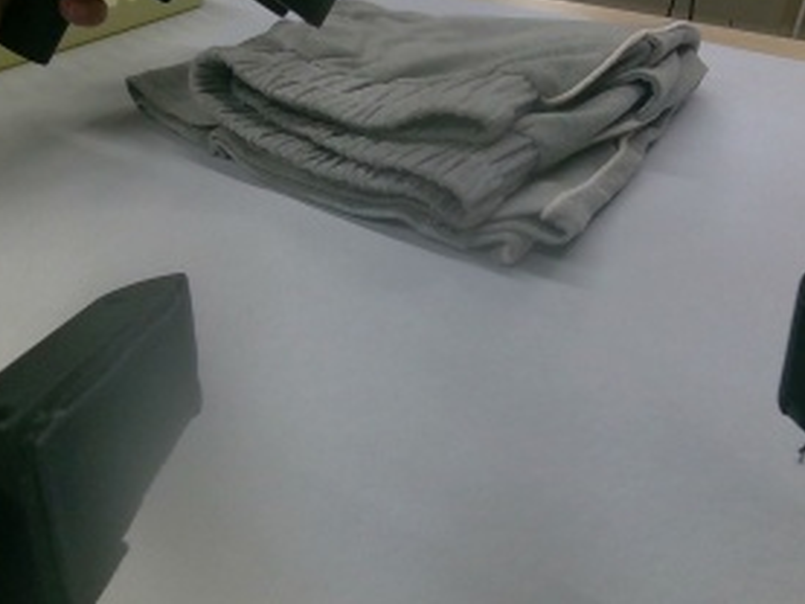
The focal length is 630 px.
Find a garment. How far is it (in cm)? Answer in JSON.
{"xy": [443, 126], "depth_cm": 22.7}
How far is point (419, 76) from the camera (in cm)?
27.6
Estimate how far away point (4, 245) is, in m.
0.231
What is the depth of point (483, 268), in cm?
21.6
